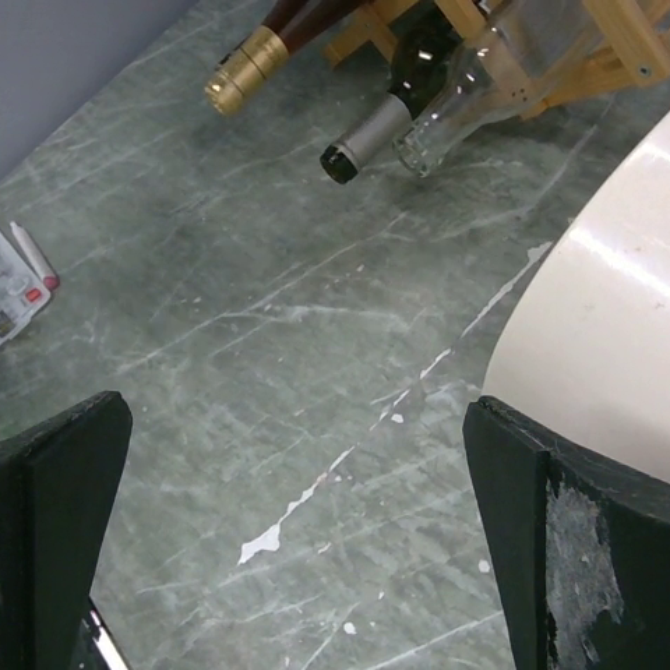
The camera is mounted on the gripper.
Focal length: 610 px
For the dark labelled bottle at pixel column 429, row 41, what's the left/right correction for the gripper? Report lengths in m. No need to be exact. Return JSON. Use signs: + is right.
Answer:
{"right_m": 0.08}
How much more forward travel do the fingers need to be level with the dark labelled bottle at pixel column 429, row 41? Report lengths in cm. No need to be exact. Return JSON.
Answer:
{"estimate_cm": 35}
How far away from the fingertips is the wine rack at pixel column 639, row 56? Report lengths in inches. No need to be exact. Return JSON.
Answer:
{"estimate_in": 11}
